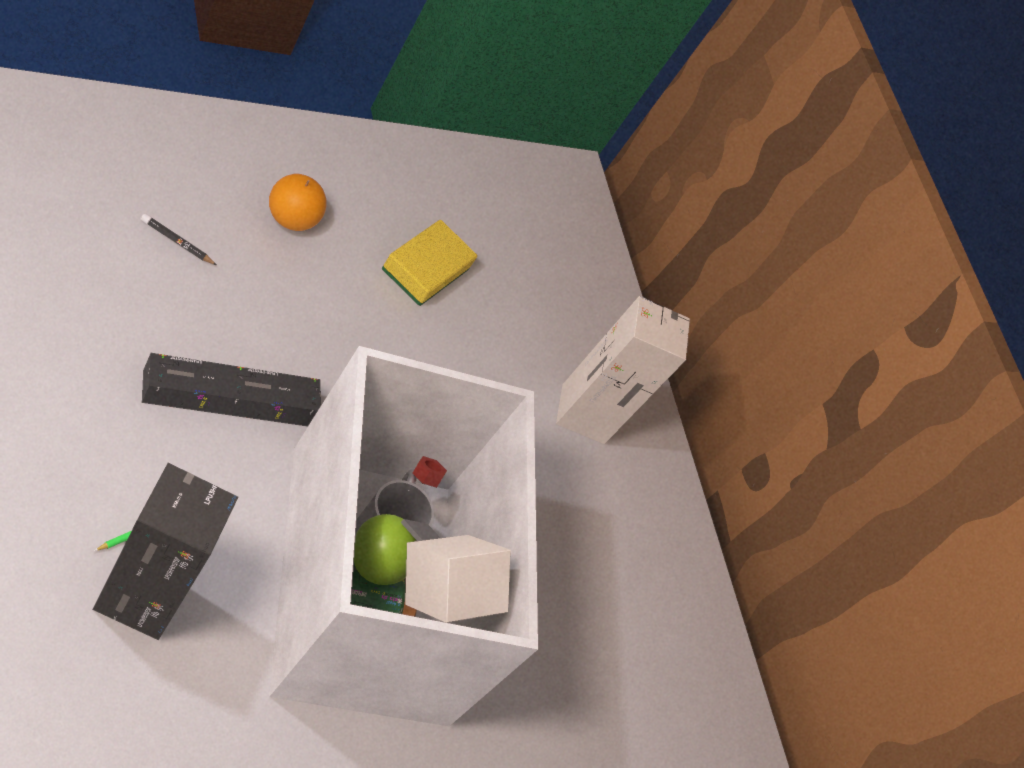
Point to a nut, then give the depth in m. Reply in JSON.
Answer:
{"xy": [429, 471], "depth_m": 1.549}

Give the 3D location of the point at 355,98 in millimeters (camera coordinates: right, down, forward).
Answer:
(-337, -616, 3010)

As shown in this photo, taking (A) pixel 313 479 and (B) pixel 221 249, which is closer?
(A) pixel 313 479

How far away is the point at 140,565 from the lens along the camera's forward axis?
1.309m

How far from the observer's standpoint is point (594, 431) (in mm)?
1792

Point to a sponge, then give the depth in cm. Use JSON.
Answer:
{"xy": [429, 262], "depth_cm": 180.2}

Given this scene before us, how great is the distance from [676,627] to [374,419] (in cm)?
46.8

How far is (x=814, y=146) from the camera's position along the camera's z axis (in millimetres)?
1744

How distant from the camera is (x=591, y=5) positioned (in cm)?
255.9

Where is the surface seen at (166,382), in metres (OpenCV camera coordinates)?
(-0.379, -0.002, 1.532)

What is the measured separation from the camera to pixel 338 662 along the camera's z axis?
4.469 ft

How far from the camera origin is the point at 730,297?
6.182 ft

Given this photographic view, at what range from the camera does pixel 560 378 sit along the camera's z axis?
1839 millimetres

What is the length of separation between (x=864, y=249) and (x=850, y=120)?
16.2 centimetres

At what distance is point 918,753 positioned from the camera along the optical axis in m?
1.546

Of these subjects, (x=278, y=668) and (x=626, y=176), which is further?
(x=626, y=176)

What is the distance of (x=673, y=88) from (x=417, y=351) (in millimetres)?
589

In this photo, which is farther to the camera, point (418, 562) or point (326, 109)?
point (326, 109)

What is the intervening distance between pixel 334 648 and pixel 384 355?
30.6 centimetres
